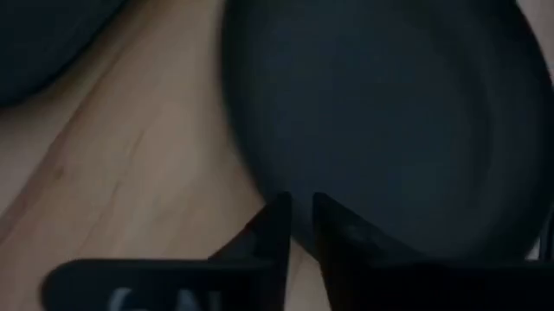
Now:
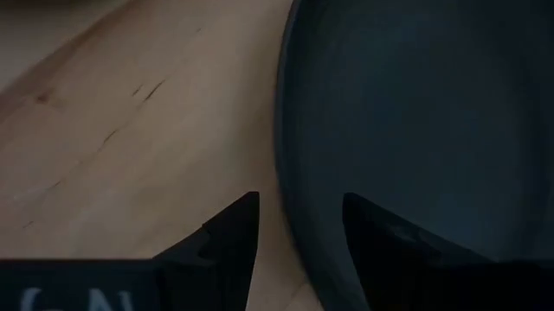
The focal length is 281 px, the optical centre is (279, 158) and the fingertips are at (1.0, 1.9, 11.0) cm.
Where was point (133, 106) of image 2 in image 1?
[126, 159]
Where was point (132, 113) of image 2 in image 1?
[126, 164]
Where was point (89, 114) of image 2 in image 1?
[95, 175]
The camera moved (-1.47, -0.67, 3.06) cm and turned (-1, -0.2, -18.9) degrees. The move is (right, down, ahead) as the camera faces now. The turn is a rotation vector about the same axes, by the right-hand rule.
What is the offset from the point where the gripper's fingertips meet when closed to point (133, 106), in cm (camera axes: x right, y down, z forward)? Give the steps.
Match in image 1: (126, 159)
Lens distortion: small
Corrected for the turn = (126, 159) rotated by (1, 0.2, 18.9) degrees = (136, 105)
Parallax in x = 136 - 133 = 3 px, too small to triangulate
Depth by eye ≈ 11.0 cm
Right of the camera = (x - centre x) · depth / focal length = (133 - 279) · 11.0 / 281 = -5.7 cm
Down from the camera = (y - centre y) · depth / focal length = (106 - 158) · 11.0 / 281 = -2.0 cm
Offset = (right, down, depth) - fingertips = (-5.7, -2.0, 11.0) - (1.0, 1.9, 11.0) = (-6.7, -3.9, 0.0) cm
Between the fingers? no
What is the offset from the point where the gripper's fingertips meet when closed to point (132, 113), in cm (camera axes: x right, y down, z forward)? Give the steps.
Match in image 1: (126, 164)
Lens distortion: small
Corrected for the turn = (126, 164) rotated by (1, 0.2, 18.9) degrees = (134, 109)
Parallax in y = 109 - 113 = -4 px, too small to triangulate
Depth by eye ≈ 11.0 cm
Right of the camera = (x - centre x) · depth / focal length = (132 - 279) · 11.0 / 281 = -5.8 cm
Down from the camera = (y - centre y) · depth / focal length = (113 - 158) · 11.0 / 281 = -1.8 cm
Offset = (right, down, depth) - fingertips = (-5.8, -1.8, 11.0) - (1.0, 1.9, 11.0) = (-6.8, -3.7, 0.0) cm
Between the fingers? no
